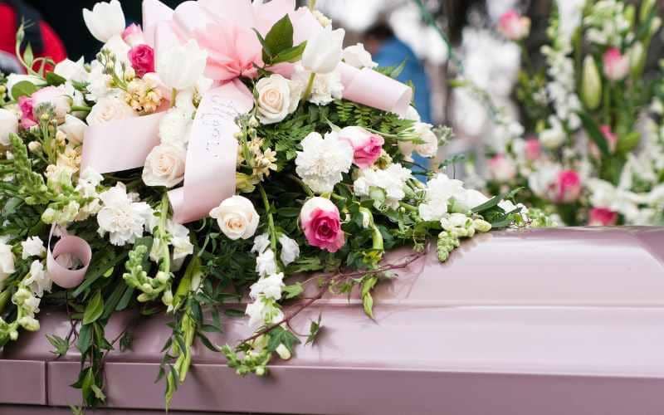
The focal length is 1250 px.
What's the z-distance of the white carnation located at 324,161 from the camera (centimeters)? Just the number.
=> 134.7
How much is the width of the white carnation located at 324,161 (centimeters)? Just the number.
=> 6.4
